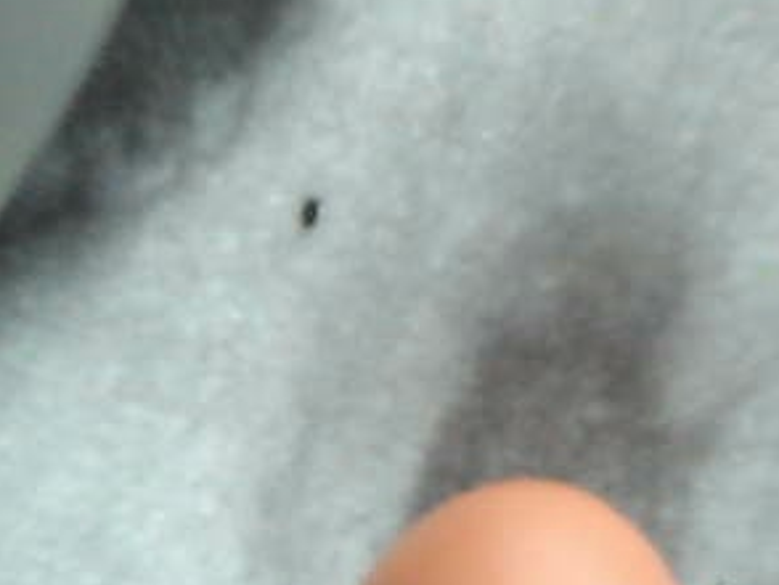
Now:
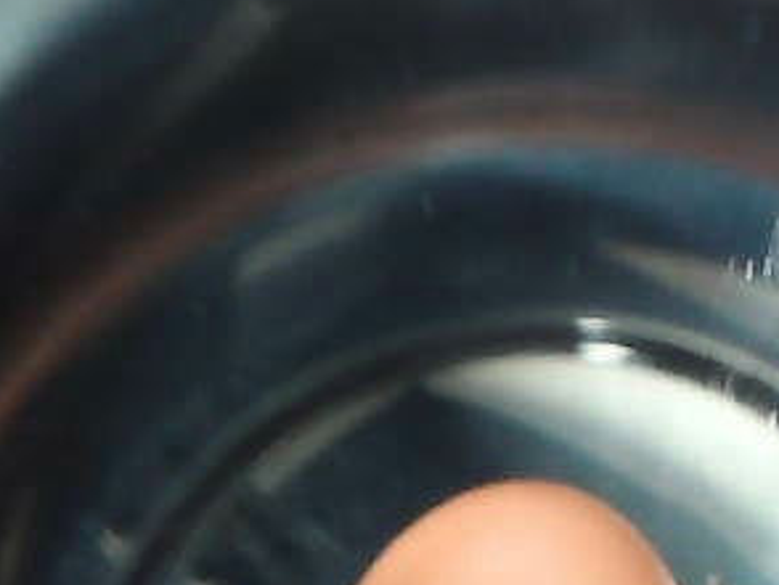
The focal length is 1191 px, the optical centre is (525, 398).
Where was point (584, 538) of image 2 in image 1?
moved
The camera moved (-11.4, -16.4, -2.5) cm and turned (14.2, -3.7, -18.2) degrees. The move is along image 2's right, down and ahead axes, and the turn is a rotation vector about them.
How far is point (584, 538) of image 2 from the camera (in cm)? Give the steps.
In image 1: it moved, so can't triangulate
Depth ~ 12.1 cm
